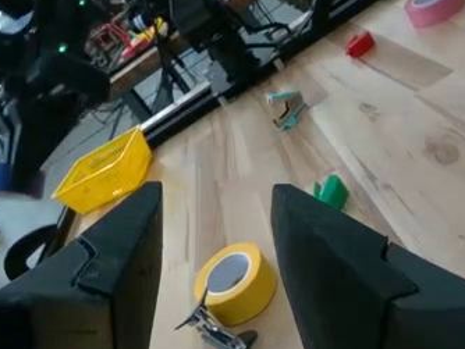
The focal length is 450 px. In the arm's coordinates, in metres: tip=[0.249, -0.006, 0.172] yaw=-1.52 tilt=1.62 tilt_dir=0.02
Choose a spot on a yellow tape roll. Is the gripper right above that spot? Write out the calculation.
Yellow tape roll: pixel (237, 274)
Where the gripper would land: below the image
Offset right in the image ≈ -0.066 m
Offset up in the image ≈ 0.204 m
Image right, in the arm's axes = (cos(yaw), sin(yaw)) = (cos(-1.52), sin(-1.52)) = (0.051, -0.999)
Image up, in the arm's axes = (-sin(yaw), cos(yaw)) = (0.999, 0.051)
Move = offset right * image right + offset up * image up = -0.066 * (0.051, -0.999) + 0.204 * (0.999, 0.051) = (0.200, 0.076) m
Target = tip + move = (0.249, -0.006) + (0.200, 0.076) = (0.449, 0.070) m
Distance to move = sqrt(0.200^2 + 0.076^2) = 0.214 m
Lined up (within 0.02 m)? 0.214 >= 0.02, so no
